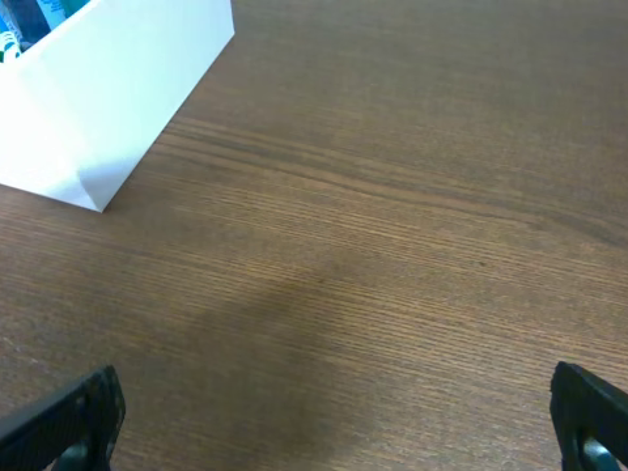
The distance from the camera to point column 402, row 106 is 30.1 cm.
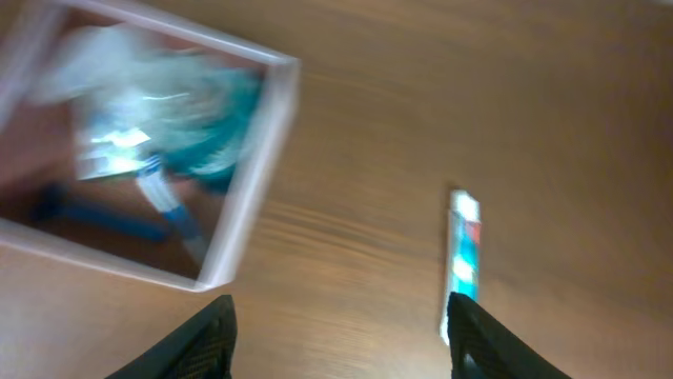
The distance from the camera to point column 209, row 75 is 22.1 cm.
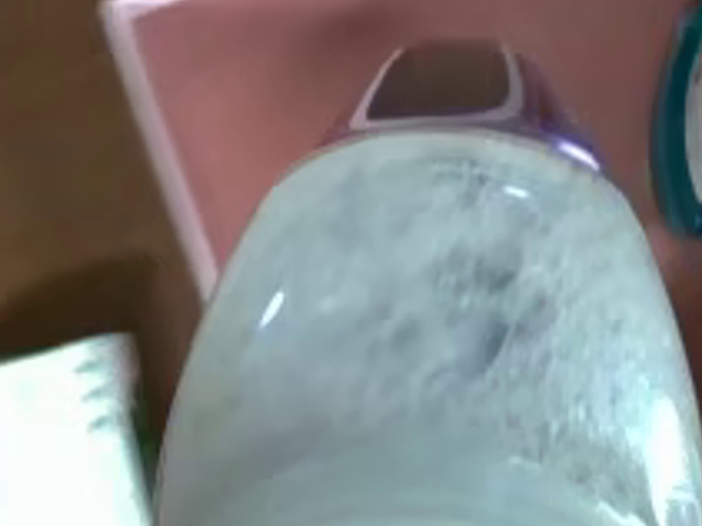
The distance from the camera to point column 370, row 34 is 35.8 cm.
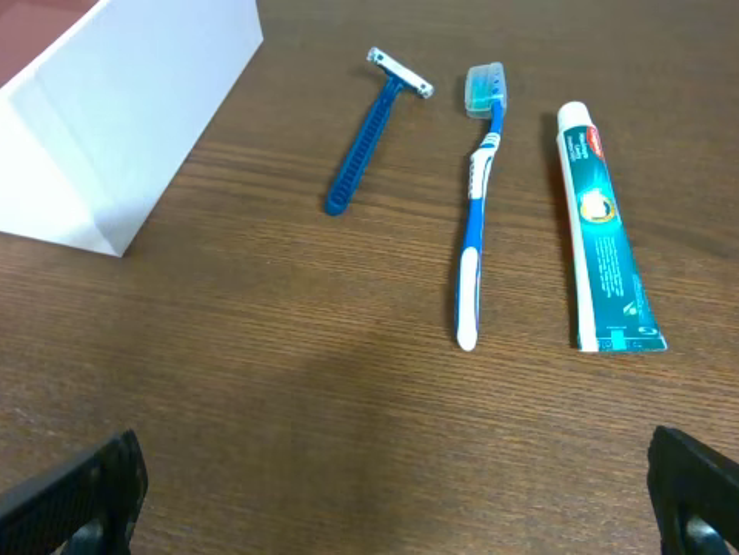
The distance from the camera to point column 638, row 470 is 18.3 cm.
